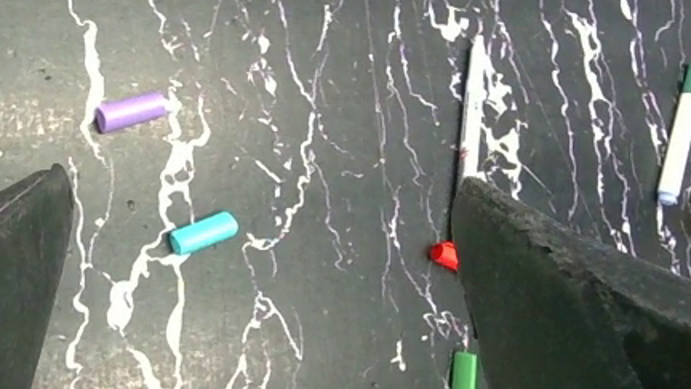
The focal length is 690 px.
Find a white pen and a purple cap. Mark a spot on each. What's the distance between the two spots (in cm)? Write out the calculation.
White pen: pixel (474, 90), depth ≈ 42.6 cm
Purple cap: pixel (139, 109), depth ≈ 31.8 cm
Difference across the image ≈ 18.6 cm
Depth difference = 42.6 − 31.8 = 10.8 cm
Total distance = √(difference across the image² + depth difference²) = √(18.6² + 10.8²) = 21.5 cm
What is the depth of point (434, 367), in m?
0.38
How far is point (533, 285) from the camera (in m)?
0.10
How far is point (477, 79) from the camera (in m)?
0.43
